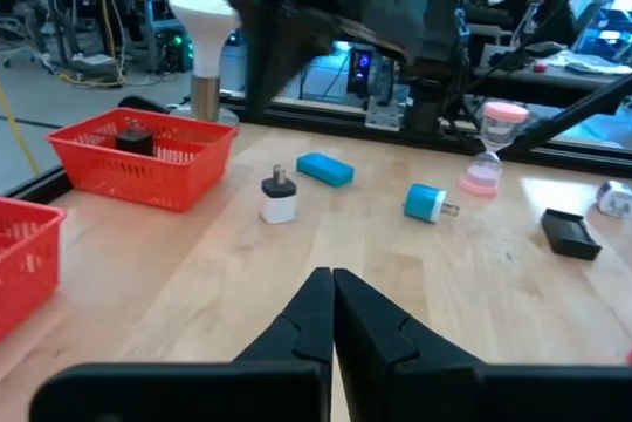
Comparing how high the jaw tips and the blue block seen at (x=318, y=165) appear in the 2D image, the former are lower.
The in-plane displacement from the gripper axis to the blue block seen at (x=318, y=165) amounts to 2 centimetres to the right and 4 centimetres down.
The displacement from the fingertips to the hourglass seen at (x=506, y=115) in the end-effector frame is 21 centimetres to the right, 2 centimetres up and 31 centimetres forward.
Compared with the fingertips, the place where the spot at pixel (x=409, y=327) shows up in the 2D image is lower.
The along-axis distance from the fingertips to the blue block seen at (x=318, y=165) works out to 33 centimetres.
